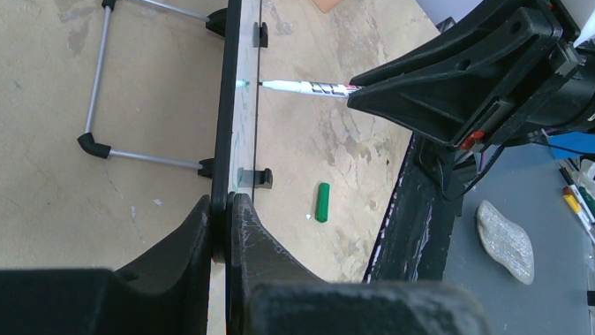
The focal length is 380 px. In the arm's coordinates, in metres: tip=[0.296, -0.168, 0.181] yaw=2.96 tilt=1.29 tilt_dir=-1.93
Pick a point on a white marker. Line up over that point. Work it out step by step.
White marker: pixel (315, 88)
Spot straight below the gripper: (117, 250)
Error right in the image ≈ 0.103 m
Error up in the image ≈ 0.113 m
Image right, in the arm's axes = (cos(yaw), sin(yaw)) = (cos(2.96), sin(2.96)) = (-0.984, 0.181)
Image up, in the arm's axes = (-sin(yaw), cos(yaw)) = (-0.181, -0.984)
Move = error right · image right + error up · image up = 0.103 · (-0.984, 0.181) + 0.113 · (-0.181, -0.984) = (-0.122, -0.093) m
New position = tip + move = (0.296, -0.168) + (-0.122, -0.093) = (0.174, -0.261) m
Length of the move = √((-0.122)² + (-0.093)²) = 0.153 m
Lined up before moving (within 0.02 m)? 0.153 ≥ 0.02, so no
